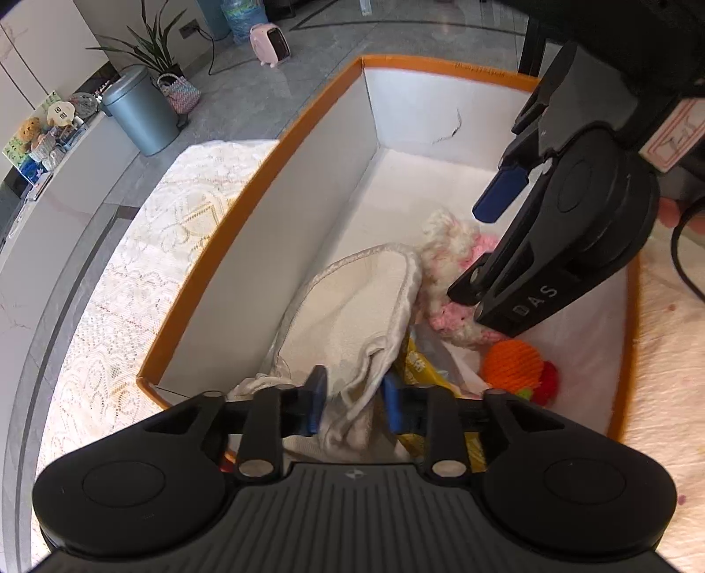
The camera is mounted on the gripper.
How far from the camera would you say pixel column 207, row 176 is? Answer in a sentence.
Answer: In this image, the depth of pixel column 207, row 176 is roughly 33.7 cm.
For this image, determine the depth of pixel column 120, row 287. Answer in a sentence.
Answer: The depth of pixel column 120, row 287 is 29.5 cm.
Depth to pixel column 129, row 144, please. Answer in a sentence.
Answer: Seen from the camera, pixel column 129, row 144 lies at a depth of 116.8 cm.
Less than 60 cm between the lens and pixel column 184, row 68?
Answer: Nope.
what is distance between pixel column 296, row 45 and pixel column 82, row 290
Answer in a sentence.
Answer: The distance of pixel column 296, row 45 from pixel column 82, row 290 is about 161.8 cm.
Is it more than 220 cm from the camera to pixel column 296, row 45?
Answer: Nope.
